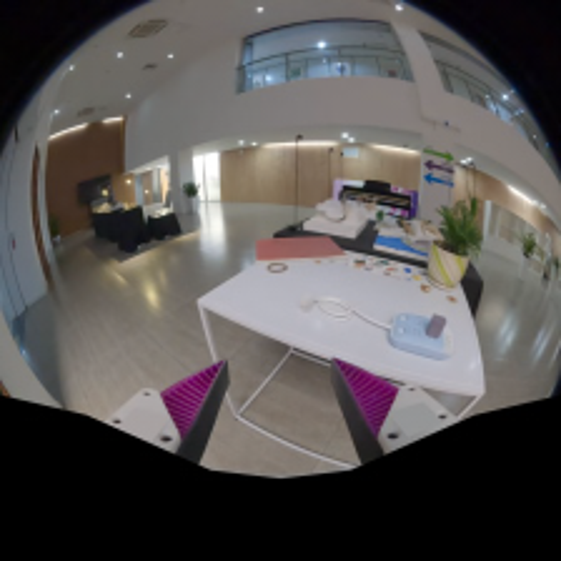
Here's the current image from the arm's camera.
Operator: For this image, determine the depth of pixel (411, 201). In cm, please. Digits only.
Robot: 337.2
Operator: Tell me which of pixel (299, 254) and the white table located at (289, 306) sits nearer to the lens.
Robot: white table located at (289, 306)
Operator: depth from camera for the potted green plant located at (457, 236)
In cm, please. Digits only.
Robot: 54.2
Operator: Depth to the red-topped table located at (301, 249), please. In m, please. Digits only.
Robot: 0.947
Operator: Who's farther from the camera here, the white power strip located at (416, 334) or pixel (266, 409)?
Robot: pixel (266, 409)
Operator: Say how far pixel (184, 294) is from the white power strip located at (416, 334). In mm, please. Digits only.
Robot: 2121
